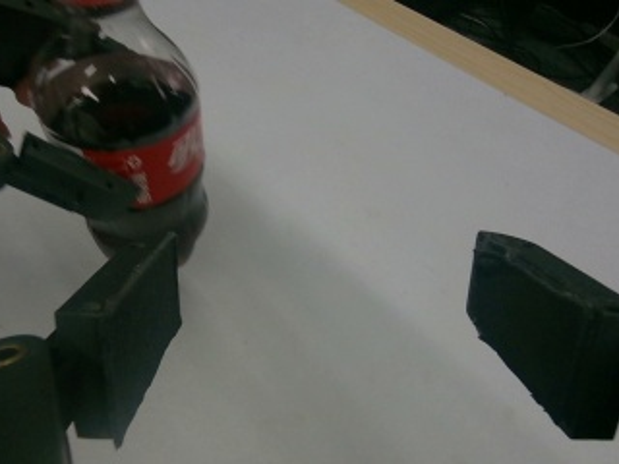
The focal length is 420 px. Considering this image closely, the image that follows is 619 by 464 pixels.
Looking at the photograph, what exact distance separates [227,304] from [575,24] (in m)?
2.079

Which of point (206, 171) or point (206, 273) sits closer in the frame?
point (206, 273)

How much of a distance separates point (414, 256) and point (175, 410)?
18.1cm

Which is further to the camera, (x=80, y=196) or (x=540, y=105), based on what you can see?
(x=540, y=105)

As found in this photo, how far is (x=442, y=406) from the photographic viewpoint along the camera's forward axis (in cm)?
23.8

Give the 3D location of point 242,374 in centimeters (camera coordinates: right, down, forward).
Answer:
(-3.8, 8.1, 23.7)

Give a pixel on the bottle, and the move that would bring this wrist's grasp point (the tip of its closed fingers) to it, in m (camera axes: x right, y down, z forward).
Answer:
[130,124], offset (-0.067, -0.047, 0.034)

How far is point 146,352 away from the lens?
0.076 meters

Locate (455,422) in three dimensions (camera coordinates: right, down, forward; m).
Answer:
(0.080, 0.105, 0.234)

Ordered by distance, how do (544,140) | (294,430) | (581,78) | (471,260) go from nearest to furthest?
(294,430) → (471,260) → (544,140) → (581,78)

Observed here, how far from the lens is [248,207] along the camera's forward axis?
0.999ft

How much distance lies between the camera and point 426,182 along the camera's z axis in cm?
33.6

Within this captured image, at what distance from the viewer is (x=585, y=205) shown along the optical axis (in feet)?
1.098

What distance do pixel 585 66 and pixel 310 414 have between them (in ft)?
6.021

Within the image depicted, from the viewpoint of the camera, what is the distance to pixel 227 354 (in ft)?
0.793

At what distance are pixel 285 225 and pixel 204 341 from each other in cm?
9.9

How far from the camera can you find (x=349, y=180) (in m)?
0.329

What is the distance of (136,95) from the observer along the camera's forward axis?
5.72 inches
